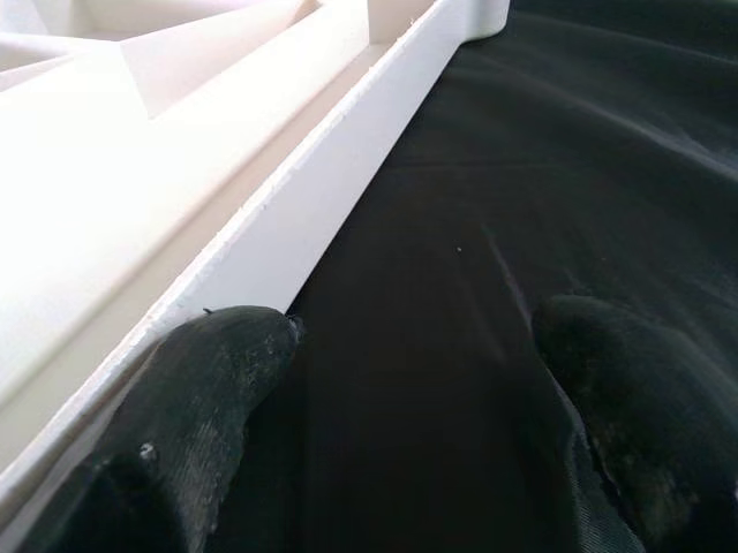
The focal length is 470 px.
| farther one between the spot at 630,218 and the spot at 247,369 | The spot at 630,218. |
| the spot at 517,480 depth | 9.3 cm. |
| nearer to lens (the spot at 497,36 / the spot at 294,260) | The spot at 294,260. |
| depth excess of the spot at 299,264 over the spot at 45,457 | 5.9 cm. |
